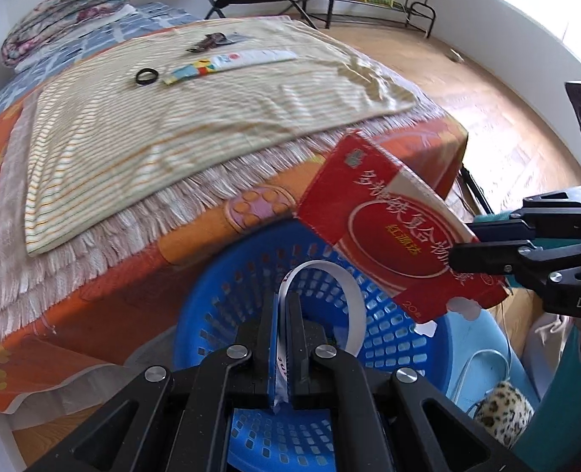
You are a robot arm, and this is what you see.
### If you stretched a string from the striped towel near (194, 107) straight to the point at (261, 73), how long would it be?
11.2cm.

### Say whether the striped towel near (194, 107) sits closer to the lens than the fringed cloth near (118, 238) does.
No.

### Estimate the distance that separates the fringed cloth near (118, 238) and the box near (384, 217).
18.7cm.

